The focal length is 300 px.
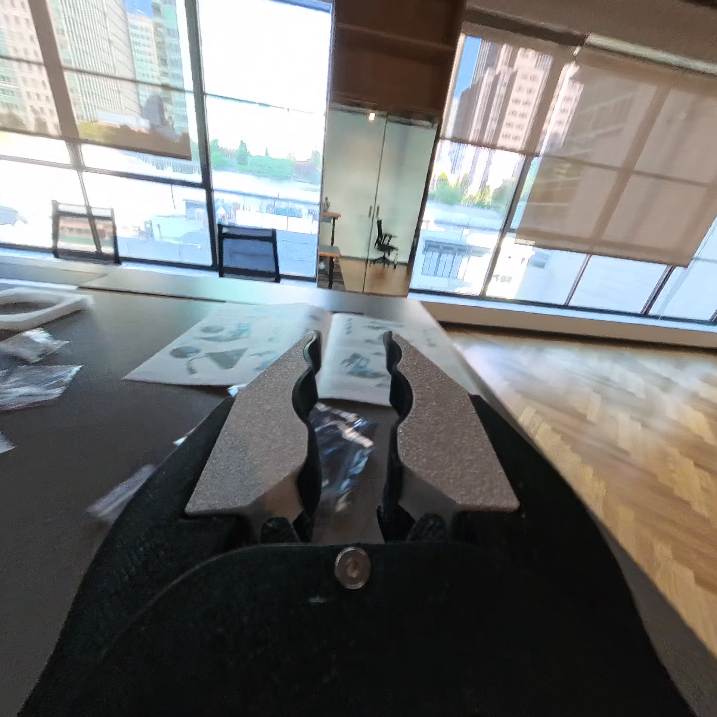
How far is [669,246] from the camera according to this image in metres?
3.639

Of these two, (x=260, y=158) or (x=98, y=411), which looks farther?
(x=260, y=158)

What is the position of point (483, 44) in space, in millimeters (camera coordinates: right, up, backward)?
(1114, 2795, -2682)

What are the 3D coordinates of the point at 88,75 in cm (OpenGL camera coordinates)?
(-242.6, 253.7, -270.1)

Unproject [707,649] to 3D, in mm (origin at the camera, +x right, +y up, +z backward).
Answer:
(200, -167, -173)

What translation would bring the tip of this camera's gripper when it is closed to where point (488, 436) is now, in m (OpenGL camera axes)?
(0.036, -0.034, 0.074)

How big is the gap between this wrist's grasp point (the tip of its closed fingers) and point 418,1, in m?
3.588

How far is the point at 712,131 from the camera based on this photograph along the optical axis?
10.202 feet

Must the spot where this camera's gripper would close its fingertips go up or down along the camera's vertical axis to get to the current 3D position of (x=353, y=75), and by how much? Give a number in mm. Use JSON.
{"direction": "up", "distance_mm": 2374}

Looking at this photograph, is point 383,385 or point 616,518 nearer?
point 383,385

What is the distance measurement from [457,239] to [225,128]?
269.7 cm

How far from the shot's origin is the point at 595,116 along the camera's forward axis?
299.4 centimetres

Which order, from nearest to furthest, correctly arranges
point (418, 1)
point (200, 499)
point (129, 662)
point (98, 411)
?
point (129, 662) → point (200, 499) → point (98, 411) → point (418, 1)

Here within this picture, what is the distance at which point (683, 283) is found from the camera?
4084mm

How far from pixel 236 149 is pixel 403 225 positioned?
187.0cm

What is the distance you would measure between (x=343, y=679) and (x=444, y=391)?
0.230 ft

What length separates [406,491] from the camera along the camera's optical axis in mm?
72

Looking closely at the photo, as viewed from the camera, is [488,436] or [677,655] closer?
[488,436]

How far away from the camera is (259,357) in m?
0.386

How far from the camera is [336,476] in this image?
23.3 cm

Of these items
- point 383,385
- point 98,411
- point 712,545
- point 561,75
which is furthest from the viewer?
point 561,75

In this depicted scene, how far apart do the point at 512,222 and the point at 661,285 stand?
2398 millimetres

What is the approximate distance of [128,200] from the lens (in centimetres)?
318.3

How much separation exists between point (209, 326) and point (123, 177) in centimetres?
383.7

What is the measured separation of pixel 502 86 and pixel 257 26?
2.268m

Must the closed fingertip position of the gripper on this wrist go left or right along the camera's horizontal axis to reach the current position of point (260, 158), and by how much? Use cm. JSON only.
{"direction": "left", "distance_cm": 100.3}

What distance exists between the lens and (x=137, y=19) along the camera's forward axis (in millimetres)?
2557
